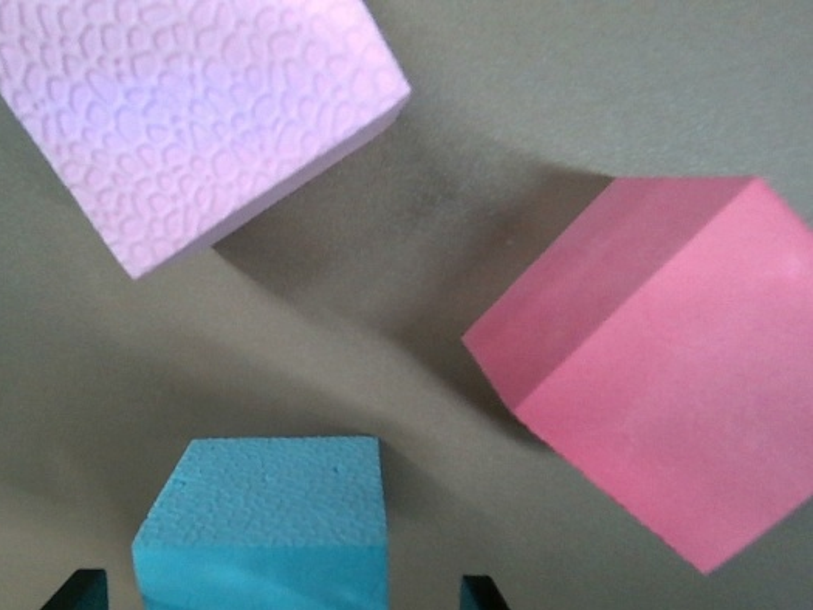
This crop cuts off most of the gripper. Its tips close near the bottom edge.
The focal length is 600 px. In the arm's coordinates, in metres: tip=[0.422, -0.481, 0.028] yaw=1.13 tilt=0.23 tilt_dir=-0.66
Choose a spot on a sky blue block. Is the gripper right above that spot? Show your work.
Sky blue block: pixel (264, 579)
Where the gripper would land: (284, 604)
Gap right in the picture: about -0.001 m
Gap up in the picture: about 0.025 m
Picture right, in the arm's axes = (cos(yaw), sin(yaw)) = (cos(1.13), sin(1.13)) = (0.427, 0.904)
Picture up, in the arm's axes = (-sin(yaw), cos(yaw)) = (-0.904, 0.427)
Move = gap right * picture right + gap up * picture up = -0.001 * (0.427, 0.904) + 0.025 * (-0.904, 0.427) = (-0.023, 0.010) m
New position = tip + move = (0.422, -0.481) + (-0.023, 0.010) = (0.399, -0.471) m
Distance to move = sqrt((-0.023)^2 + 0.010^2) = 0.025 m
Lined up (within 0.02 m)? 0.025 >= 0.02, so no
